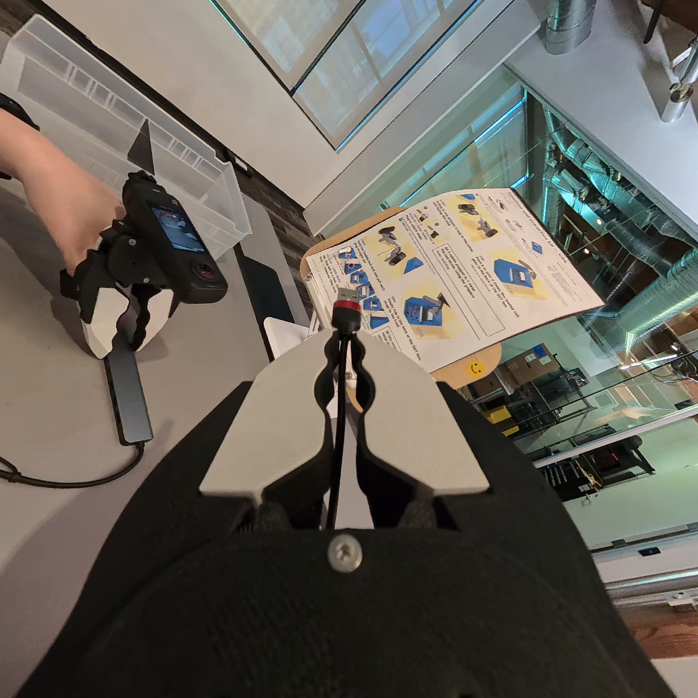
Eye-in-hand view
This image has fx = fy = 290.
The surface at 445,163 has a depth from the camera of 397.0 cm.
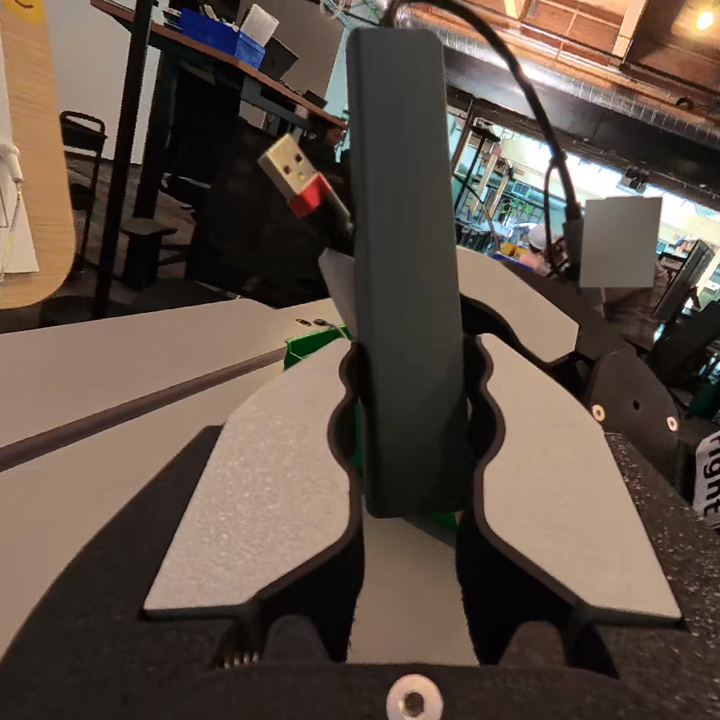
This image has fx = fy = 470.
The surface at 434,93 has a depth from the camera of 13.6 cm.
